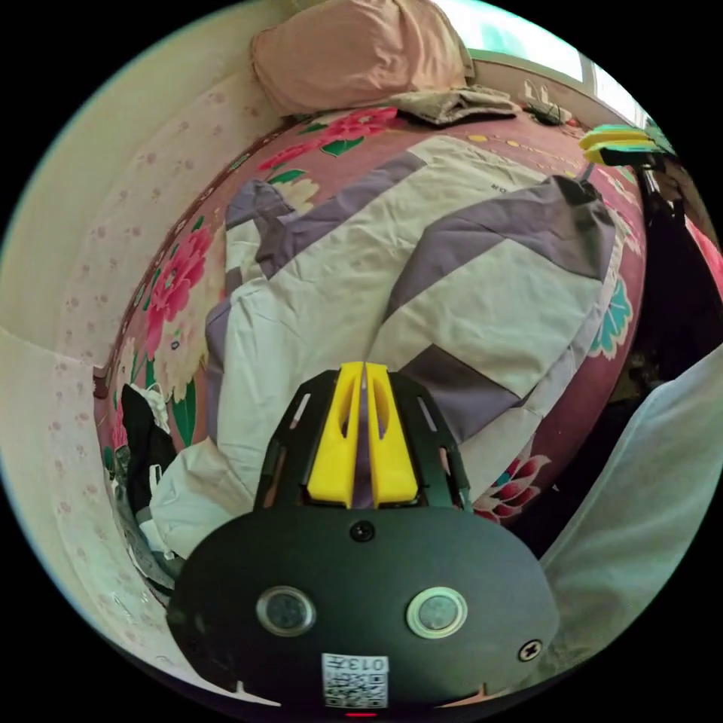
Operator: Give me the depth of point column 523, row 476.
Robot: Depth: 181 mm.
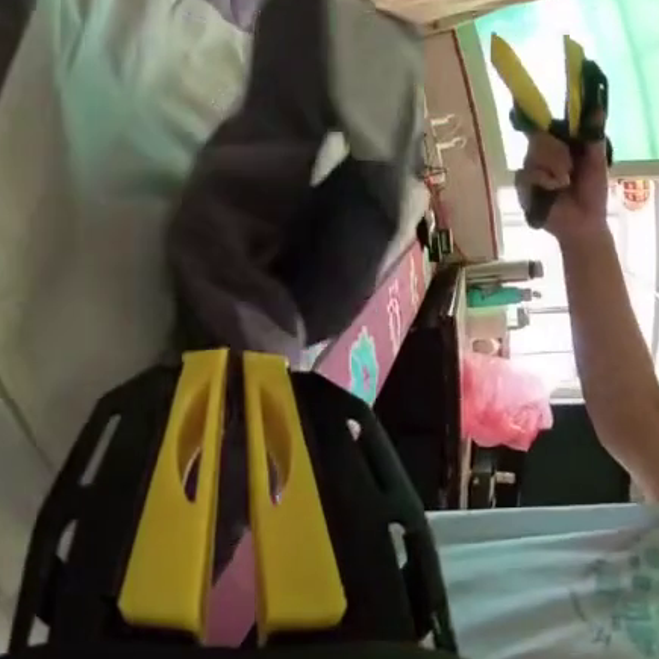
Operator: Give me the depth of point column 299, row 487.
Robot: Depth: 80 mm.
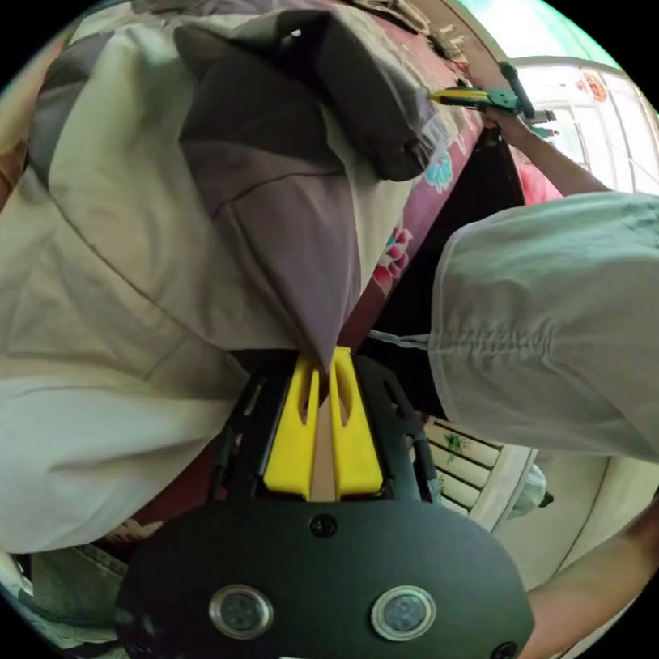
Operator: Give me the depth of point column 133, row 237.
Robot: Depth: 112 mm.
